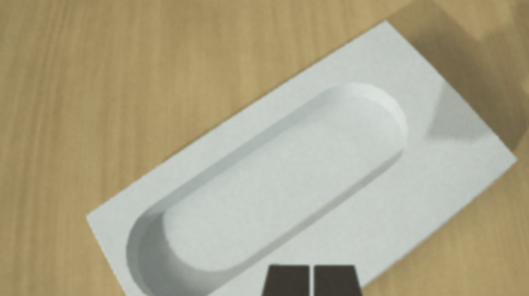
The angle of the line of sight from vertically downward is 23°.
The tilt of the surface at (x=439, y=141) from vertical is 90°.
